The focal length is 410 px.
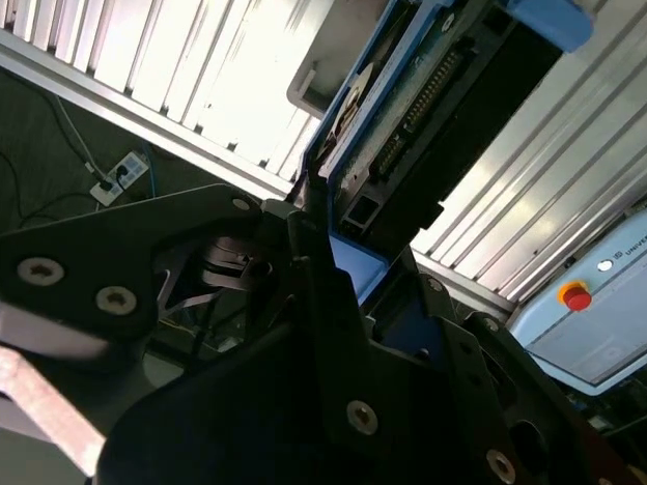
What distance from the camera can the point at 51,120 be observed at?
50.32 inches

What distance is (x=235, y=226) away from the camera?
0.102 metres

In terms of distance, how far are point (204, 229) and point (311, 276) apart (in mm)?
27

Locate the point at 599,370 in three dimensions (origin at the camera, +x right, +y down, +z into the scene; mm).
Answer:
(409, 190, 603)

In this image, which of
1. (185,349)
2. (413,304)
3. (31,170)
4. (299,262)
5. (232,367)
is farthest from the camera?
(185,349)

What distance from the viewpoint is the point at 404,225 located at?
0.400 ft

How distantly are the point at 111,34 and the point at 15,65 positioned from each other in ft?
0.360

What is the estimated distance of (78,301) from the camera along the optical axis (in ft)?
0.207

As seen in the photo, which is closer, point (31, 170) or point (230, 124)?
point (230, 124)

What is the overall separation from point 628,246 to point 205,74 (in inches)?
20.26

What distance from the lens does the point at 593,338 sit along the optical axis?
0.566 m

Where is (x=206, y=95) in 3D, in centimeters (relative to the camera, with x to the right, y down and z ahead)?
(-12.3, -15.6, 43.4)

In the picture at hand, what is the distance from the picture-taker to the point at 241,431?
6.0 cm

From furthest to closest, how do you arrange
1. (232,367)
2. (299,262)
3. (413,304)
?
(413,304), (299,262), (232,367)

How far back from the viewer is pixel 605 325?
1.813ft

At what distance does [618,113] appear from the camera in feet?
1.432

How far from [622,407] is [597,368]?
1.645 meters

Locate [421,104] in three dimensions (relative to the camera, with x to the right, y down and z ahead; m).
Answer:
(0.026, -0.037, 0.110)

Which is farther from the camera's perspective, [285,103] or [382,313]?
[285,103]

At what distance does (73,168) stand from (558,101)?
4.686ft

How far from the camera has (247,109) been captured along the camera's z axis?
0.442 m

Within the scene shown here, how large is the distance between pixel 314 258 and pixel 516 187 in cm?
45.4

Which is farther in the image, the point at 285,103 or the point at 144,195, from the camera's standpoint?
the point at 144,195
